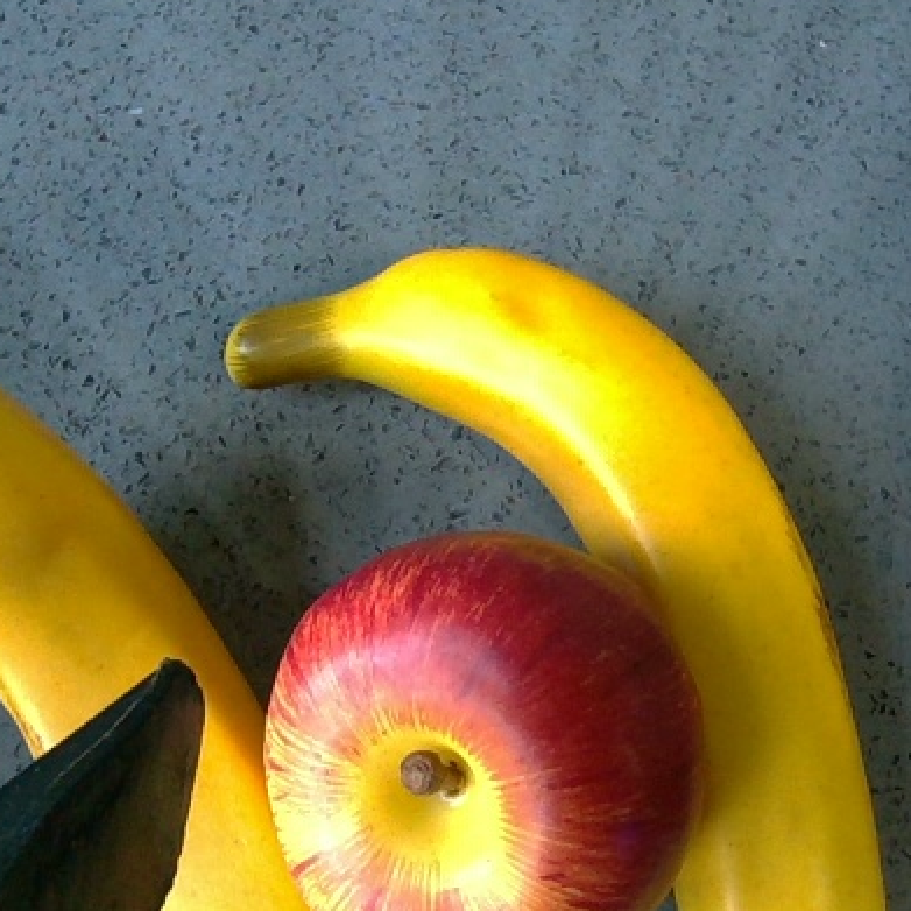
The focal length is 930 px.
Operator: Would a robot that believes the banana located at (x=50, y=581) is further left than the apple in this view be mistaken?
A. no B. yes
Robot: A. no
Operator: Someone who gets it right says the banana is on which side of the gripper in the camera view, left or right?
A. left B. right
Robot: A. left
